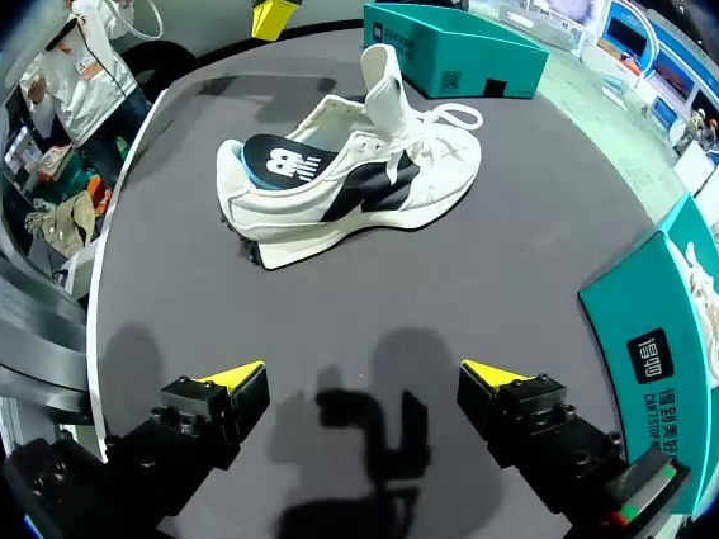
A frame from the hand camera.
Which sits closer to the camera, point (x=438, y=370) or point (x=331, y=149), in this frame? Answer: Point (x=438, y=370)
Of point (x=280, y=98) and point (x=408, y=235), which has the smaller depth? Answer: Point (x=408, y=235)
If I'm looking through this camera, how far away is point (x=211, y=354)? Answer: 22.7 centimetres
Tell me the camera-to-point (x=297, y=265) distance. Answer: 26.6 centimetres
